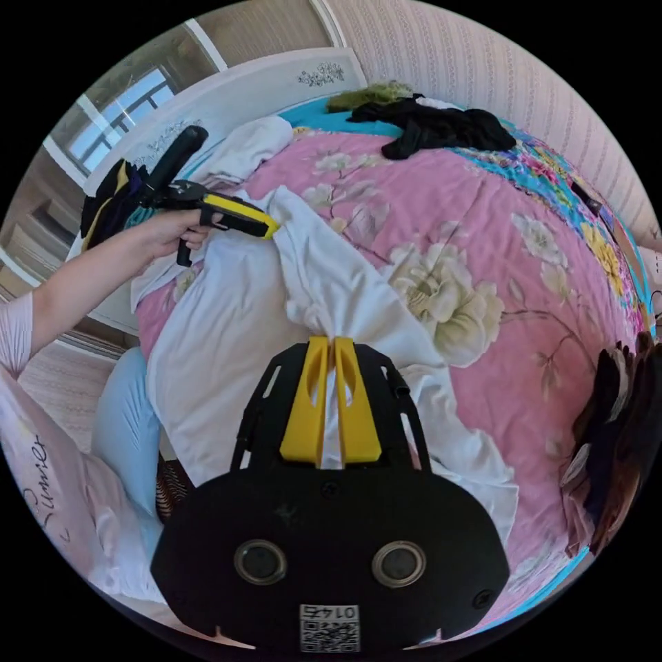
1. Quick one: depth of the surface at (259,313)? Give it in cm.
Approximately 25.5 centimetres
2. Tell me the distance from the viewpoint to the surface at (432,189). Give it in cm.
Approximately 25.4 centimetres
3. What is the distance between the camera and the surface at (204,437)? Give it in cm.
Approximately 22.1 centimetres
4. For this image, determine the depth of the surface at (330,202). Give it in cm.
Approximately 29.0 centimetres
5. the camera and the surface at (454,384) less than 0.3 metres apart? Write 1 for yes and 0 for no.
1
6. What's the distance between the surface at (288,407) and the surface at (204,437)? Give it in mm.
Approximately 250 millimetres
